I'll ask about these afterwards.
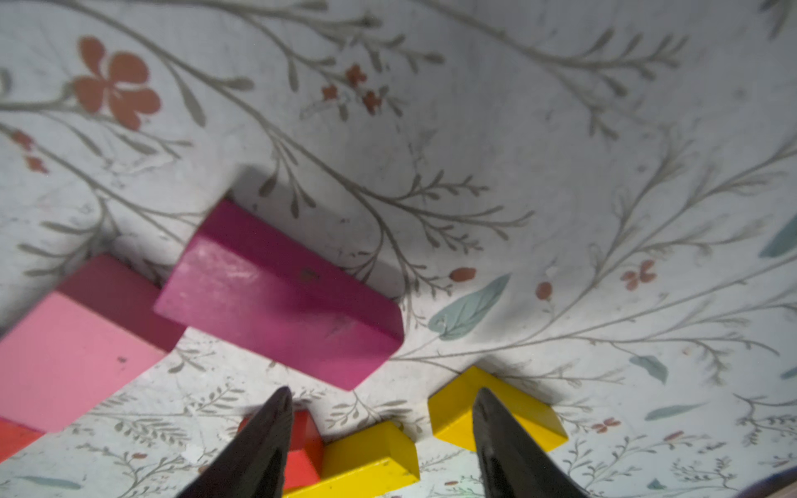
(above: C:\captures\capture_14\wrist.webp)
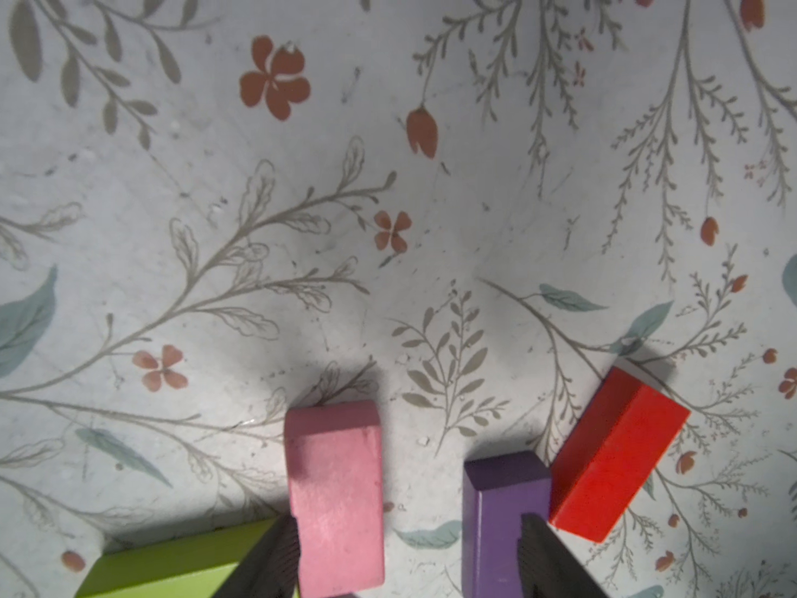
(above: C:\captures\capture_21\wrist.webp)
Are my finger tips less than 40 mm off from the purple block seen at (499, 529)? no
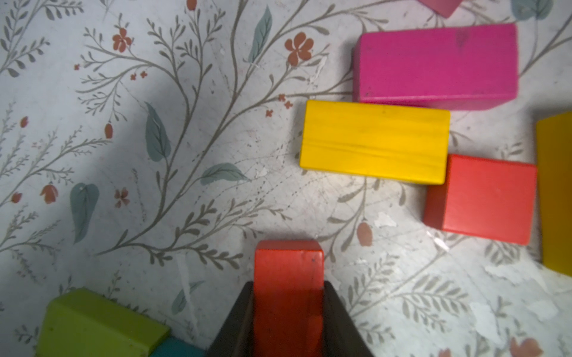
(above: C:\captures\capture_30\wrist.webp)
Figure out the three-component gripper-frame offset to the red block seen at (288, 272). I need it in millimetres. 1 to the right, 19 up, 6 back
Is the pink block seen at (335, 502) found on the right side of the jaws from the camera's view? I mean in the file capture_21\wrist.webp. no
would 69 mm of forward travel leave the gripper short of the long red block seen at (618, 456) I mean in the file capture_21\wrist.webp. no
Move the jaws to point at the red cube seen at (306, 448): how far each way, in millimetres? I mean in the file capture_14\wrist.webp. 33 to the left, 32 down
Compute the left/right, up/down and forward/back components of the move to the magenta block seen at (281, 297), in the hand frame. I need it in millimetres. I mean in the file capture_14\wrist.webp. 28 to the left, 44 up, 4 back
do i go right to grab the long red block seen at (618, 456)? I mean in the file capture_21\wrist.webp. yes
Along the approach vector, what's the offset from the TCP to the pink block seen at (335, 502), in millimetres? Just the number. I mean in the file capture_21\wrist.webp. 13
